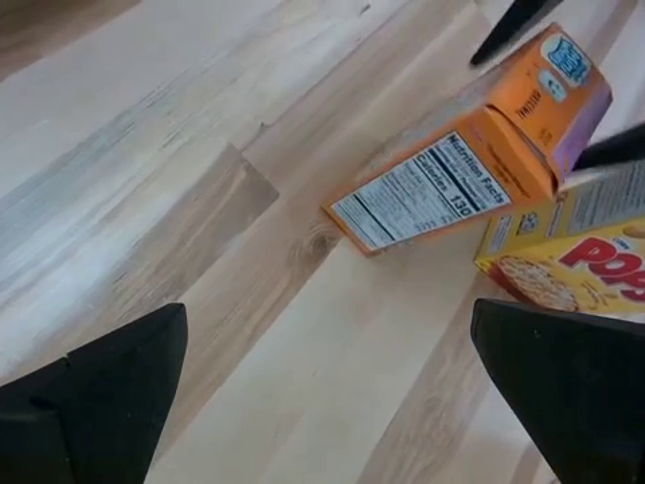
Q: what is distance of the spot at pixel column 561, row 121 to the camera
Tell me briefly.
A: Around 17.5 centimeters.
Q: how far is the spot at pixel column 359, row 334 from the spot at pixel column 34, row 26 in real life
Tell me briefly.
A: Best guess: 23.3 centimeters.
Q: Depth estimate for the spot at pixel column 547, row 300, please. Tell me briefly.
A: Roughly 28.8 centimeters from the viewpoint.
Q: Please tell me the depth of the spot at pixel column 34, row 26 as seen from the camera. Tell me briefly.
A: That's 20.2 centimeters.
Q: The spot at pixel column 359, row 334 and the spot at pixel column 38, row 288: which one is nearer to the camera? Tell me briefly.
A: I'd say the spot at pixel column 38, row 288.
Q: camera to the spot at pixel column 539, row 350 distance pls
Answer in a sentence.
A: The spot at pixel column 539, row 350 sits about 8.5 centimeters away.
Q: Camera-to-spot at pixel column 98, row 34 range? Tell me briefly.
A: Roughly 21.7 centimeters.
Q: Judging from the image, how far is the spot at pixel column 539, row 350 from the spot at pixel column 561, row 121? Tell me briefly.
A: ~12.4 centimeters
